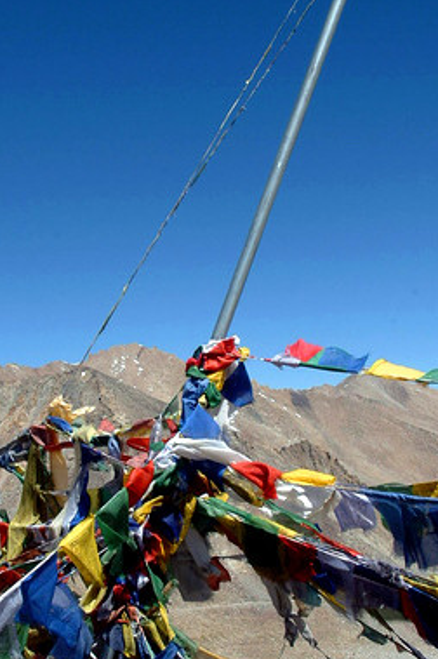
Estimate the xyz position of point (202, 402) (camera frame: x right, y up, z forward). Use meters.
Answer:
(-0.15, -0.70, 6.60)

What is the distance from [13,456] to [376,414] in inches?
2219

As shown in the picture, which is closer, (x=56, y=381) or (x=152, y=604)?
(x=152, y=604)

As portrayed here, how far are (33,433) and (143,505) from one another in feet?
9.49

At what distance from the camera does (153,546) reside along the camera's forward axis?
597 centimetres

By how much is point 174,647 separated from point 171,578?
0.94m

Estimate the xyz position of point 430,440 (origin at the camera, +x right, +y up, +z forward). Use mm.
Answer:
(17660, -9483, 59526)

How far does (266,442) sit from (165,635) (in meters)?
38.5

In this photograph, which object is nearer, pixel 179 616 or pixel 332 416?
pixel 179 616

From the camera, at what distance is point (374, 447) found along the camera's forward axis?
189 feet

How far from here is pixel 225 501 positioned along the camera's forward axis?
6.21m

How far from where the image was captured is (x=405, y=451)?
5840cm

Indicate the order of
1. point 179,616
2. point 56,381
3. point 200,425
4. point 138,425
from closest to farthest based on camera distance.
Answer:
point 200,425 → point 138,425 → point 179,616 → point 56,381

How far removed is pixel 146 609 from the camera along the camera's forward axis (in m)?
6.10

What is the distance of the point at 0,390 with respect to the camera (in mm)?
46303

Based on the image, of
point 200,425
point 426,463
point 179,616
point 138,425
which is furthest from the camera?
point 426,463

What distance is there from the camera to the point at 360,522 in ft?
20.4

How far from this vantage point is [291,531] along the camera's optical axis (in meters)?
5.73

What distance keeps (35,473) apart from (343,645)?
1181 centimetres

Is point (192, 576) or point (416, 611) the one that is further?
point (192, 576)

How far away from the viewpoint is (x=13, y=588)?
4728mm

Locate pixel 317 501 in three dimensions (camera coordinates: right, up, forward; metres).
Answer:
(0.83, -1.47, 5.98)

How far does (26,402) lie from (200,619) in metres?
27.6
